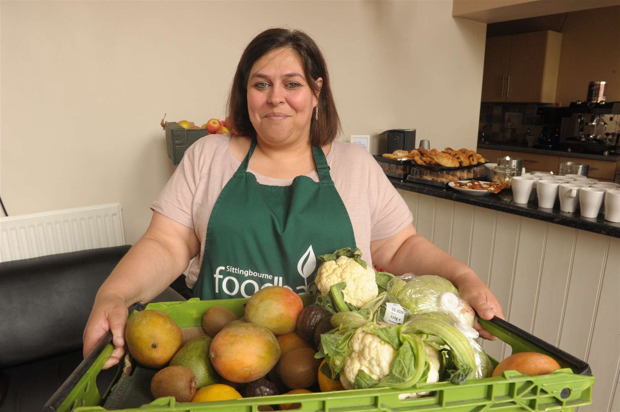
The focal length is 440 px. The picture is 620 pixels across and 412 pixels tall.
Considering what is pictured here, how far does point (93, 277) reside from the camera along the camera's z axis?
72.1 inches

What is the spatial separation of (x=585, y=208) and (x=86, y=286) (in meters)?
2.09

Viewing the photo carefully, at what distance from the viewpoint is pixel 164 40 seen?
2.23m

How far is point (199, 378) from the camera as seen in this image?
61 cm

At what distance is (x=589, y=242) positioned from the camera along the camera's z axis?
1787mm

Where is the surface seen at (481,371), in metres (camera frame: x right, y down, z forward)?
(0.25, 0.24, 0.63)

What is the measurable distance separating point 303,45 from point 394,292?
683mm

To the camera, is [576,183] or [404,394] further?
[576,183]

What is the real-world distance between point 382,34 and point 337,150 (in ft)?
6.55

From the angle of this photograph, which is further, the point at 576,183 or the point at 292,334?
the point at 576,183

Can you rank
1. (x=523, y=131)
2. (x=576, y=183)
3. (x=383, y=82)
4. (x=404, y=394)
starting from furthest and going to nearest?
(x=523, y=131), (x=383, y=82), (x=576, y=183), (x=404, y=394)

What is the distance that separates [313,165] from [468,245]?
4.60ft

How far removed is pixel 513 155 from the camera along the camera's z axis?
185 inches

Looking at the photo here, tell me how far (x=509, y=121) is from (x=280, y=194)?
4.94m

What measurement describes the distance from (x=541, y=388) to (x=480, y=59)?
136 inches

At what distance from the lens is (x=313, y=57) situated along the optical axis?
1158 millimetres

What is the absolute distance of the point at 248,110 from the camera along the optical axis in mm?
1252

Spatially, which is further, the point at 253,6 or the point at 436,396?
the point at 253,6

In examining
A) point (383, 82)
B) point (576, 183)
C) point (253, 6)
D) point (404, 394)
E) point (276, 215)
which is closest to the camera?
point (404, 394)

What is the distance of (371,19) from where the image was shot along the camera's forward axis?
288cm

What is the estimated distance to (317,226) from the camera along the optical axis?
108 cm

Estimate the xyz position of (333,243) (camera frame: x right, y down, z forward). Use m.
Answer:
(0.06, 0.09, 1.09)

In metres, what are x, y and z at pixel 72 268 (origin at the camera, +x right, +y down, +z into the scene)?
(-0.98, 0.26, 1.80)
